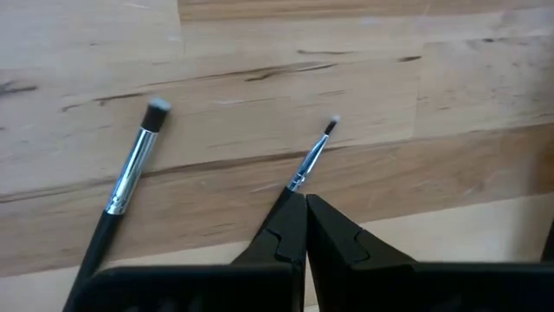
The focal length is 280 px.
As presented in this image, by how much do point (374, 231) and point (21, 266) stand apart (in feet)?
0.56

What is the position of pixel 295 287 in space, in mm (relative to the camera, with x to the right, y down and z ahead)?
(2, 16, 35)

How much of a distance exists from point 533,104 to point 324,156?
0.11 m

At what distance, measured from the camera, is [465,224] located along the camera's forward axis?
0.16 meters

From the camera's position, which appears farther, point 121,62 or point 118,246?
point 118,246

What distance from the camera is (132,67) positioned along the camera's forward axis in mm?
106

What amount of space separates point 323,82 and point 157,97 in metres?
0.07

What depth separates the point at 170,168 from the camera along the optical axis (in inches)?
4.81

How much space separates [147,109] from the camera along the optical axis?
110 millimetres

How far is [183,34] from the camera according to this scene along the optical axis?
0.346 ft

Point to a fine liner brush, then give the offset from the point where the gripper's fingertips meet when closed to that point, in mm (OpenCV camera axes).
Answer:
(313, 156), offset (4, -19, 22)

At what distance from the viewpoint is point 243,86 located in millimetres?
116

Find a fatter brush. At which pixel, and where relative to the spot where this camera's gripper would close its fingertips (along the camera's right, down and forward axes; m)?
(132, 174), offset (-0.072, -0.011, 0.006)

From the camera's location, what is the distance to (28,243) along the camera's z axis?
12.3 cm

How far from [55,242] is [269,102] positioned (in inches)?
4.48

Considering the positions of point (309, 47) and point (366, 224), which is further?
point (366, 224)

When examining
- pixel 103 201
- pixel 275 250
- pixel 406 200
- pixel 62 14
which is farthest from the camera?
pixel 406 200

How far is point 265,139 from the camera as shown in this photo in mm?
125

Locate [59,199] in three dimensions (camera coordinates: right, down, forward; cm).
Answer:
(-9.5, 1.8, 11.8)
